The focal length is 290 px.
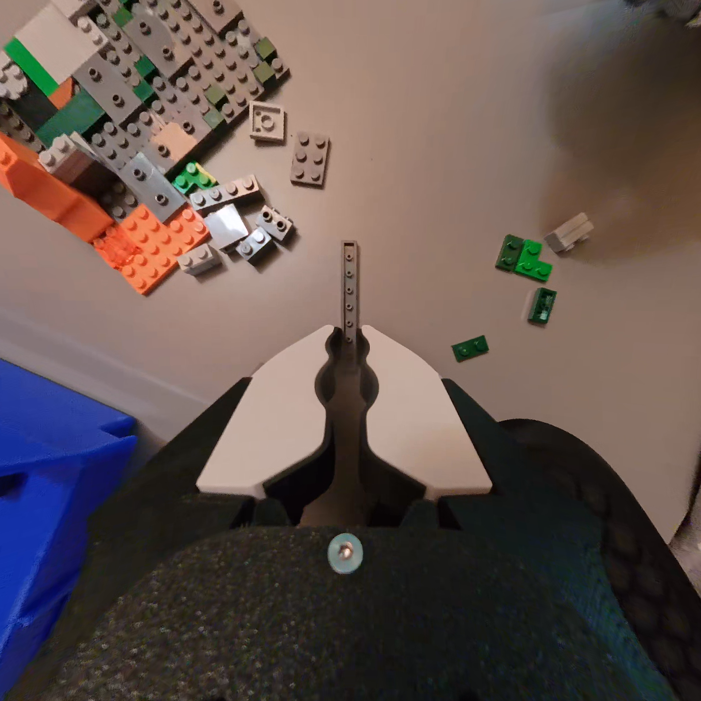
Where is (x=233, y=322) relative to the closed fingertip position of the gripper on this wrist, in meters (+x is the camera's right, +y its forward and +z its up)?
(-0.058, 0.005, 0.005)

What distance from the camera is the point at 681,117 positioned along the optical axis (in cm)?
14.3

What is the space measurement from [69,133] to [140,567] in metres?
0.195

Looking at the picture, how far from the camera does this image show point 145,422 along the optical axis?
0.150 m

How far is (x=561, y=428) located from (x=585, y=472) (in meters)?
0.023

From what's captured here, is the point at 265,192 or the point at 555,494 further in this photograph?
the point at 265,192

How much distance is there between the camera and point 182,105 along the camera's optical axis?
142 millimetres

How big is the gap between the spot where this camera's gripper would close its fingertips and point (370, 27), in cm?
15.0

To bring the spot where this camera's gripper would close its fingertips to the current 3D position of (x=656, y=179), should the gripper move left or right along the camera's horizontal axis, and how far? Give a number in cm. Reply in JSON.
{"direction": "right", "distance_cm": 15.1}

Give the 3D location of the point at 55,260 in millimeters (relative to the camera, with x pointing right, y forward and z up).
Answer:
(-150, 149, 46)

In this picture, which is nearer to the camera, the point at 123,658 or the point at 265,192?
the point at 123,658

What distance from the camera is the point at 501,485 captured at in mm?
64

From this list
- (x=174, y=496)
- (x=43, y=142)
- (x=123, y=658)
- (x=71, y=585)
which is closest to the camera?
(x=123, y=658)

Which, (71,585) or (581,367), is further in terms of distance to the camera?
(581,367)

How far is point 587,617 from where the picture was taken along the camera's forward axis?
0.150 feet

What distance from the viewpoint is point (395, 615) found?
1.67 inches

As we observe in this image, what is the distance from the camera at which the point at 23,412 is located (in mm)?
110

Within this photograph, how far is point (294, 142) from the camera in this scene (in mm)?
147

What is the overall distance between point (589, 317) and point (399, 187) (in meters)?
0.114

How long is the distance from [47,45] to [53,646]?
0.772ft

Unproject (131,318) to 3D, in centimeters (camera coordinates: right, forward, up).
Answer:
(-11.1, 14.9, 1.6)

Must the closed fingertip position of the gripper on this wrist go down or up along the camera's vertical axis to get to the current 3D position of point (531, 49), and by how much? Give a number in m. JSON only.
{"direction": "up", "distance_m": 0.138}

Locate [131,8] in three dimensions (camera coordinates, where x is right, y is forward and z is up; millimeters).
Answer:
(-107, 144, 167)

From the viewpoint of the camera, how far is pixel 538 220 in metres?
0.146

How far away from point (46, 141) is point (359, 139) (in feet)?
0.492

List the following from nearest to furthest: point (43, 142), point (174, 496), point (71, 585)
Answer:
point (174, 496)
point (71, 585)
point (43, 142)

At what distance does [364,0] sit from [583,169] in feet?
0.446
